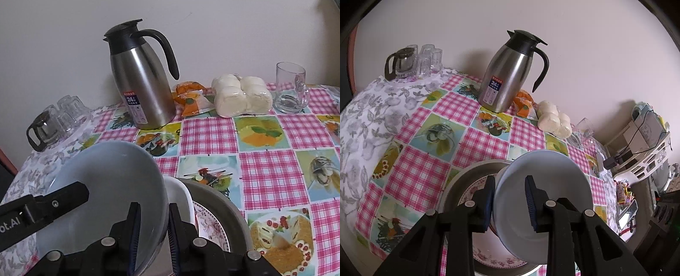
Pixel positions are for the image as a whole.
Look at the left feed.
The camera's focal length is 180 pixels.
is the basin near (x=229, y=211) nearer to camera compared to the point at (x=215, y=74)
Yep.
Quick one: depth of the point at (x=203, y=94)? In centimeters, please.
47.8 centimeters.
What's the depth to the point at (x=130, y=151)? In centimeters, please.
13.7 centimeters.
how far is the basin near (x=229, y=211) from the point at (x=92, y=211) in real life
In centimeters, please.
16.0 centimeters.
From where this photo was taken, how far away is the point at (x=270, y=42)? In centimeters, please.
45.3 centimeters.
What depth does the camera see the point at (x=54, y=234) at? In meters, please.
0.110 meters.
